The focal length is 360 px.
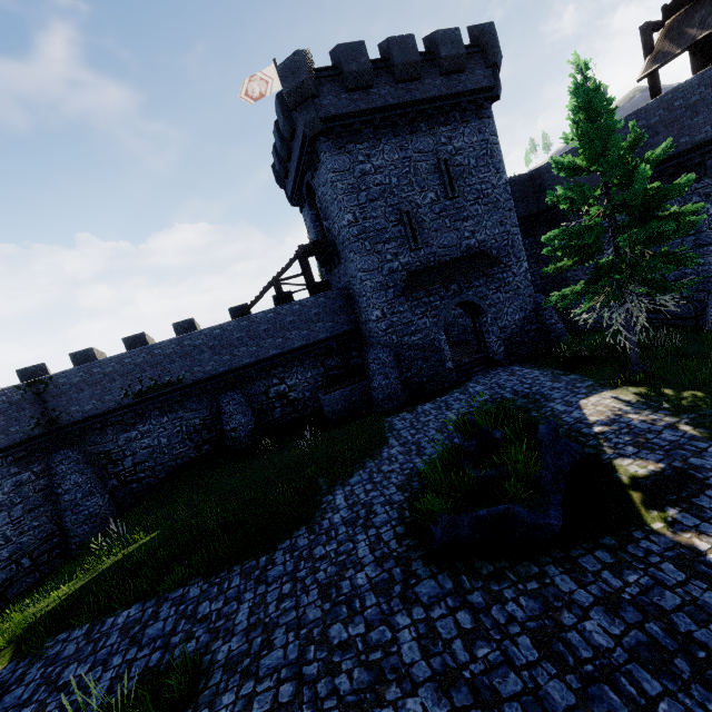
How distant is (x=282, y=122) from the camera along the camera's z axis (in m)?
18.8

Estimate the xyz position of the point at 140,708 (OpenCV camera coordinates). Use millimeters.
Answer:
(-3356, 5490, 5551)

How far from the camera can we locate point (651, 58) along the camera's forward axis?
15812mm

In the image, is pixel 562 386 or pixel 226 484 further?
pixel 226 484

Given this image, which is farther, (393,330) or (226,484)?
(393,330)

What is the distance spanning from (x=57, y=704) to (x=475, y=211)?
74.6 feet

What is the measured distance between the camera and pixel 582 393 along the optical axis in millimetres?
13008

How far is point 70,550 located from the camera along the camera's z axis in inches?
687

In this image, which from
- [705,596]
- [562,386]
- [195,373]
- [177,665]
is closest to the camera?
[705,596]

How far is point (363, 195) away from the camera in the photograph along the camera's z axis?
58.2 ft

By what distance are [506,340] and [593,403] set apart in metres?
8.81

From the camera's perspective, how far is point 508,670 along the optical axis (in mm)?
4797

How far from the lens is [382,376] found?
18234mm

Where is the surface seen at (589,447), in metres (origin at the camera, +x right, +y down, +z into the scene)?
(6.33, 2.49, 9.66)

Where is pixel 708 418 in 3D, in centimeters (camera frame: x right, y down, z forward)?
(908, 162, 918)

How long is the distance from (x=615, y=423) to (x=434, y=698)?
29.8ft

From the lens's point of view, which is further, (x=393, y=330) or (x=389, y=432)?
(x=393, y=330)

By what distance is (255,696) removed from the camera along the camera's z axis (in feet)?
16.4

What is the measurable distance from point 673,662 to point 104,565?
1475 centimetres

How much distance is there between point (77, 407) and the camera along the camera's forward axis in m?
18.0

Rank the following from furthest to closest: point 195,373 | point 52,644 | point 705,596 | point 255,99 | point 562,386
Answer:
point 255,99
point 195,373
point 562,386
point 52,644
point 705,596

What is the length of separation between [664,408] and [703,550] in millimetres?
5733

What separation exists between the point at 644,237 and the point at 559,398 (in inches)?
231
